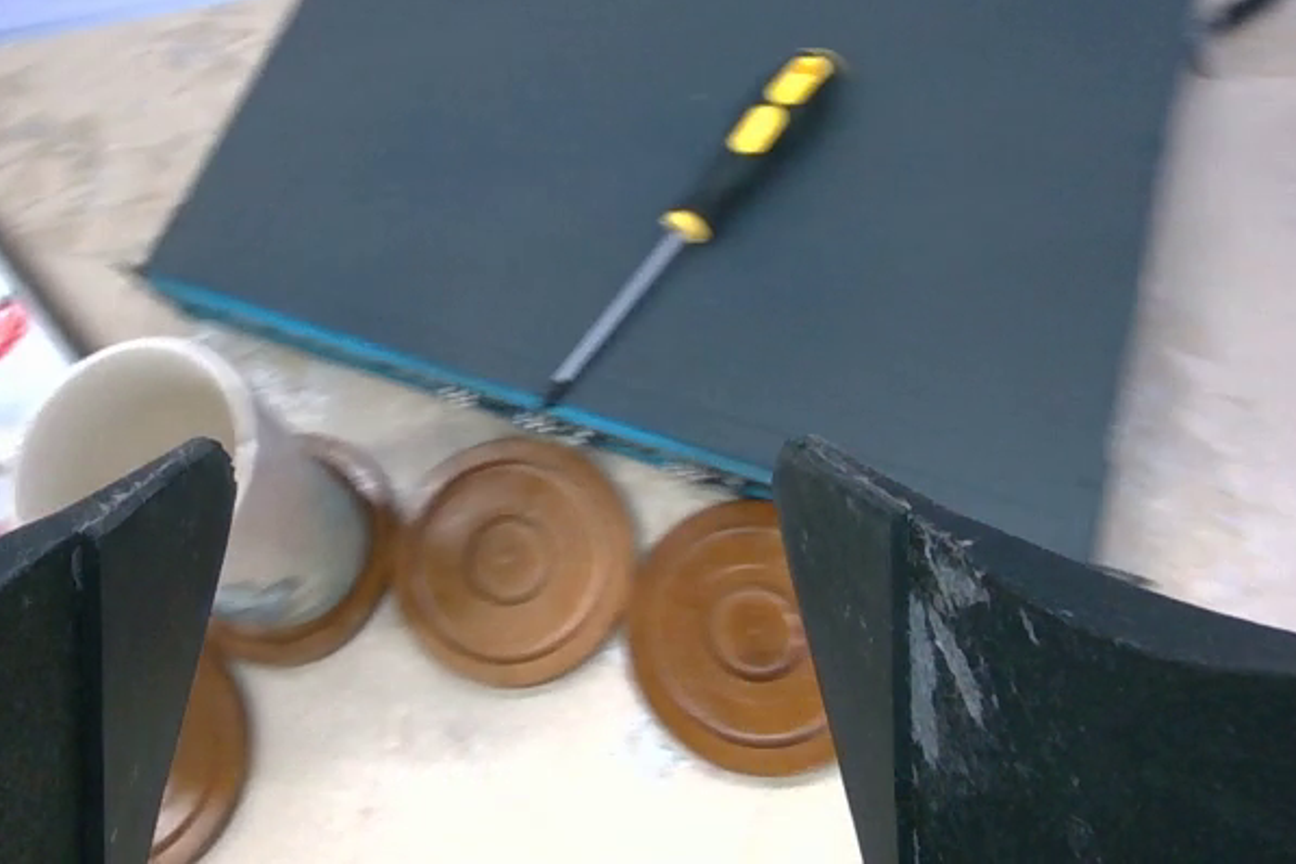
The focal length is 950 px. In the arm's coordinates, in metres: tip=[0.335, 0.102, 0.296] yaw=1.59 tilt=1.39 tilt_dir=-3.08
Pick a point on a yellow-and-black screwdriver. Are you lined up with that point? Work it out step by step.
Yellow-and-black screwdriver: at (695, 218)
Where the gripper would land if it went straight down: (670, 695)
Offset right in the picture ~ 0.032 m
Offset up in the picture ~ 0.185 m
Picture right, in the arm's axes = (cos(yaw), sin(yaw)) = (cos(1.59), sin(1.59)) = (-0.019, 1.000)
Picture up, in the arm's axes = (-sin(yaw), cos(yaw)) = (-1.000, -0.019)
Move = offset right * picture right + offset up * picture up = 0.032 * (-0.019, 1.000) + 0.185 * (-1.000, -0.019) = (-0.186, 0.028) m
Target = tip + move = (0.335, 0.102) + (-0.186, 0.028) = (0.149, 0.130) m
Length of the move = sqrt((-0.186)**2 + 0.028**2) = 0.188 m
Lined up (within 0.02 m)? 0.188 >= 0.02, so no
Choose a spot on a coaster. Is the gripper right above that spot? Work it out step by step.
Coaster: at (517, 548)
Where the gripper would land if it went straight down: (670, 695)
Offset right in the picture ~ -0.062 m
Offset up in the picture ~ 0.064 m
Picture right, in the arm's axes = (cos(yaw), sin(yaw)) = (cos(1.59), sin(1.59)) = (-0.019, 1.000)
Picture up, in the arm's axes = (-sin(yaw), cos(yaw)) = (-1.000, -0.019)
Move = offset right * picture right + offset up * picture up = -0.062 * (-0.019, 1.000) + 0.064 * (-1.000, -0.019) = (-0.063, -0.063) m
Target = tip + move = (0.335, 0.102) + (-0.063, -0.063) = (0.272, 0.039) m
Length of the move = sqrt((-0.063)**2 + (-0.063)**2) = 0.089 m
Lined up (within 0.02 m)? 0.089 >= 0.02, so no
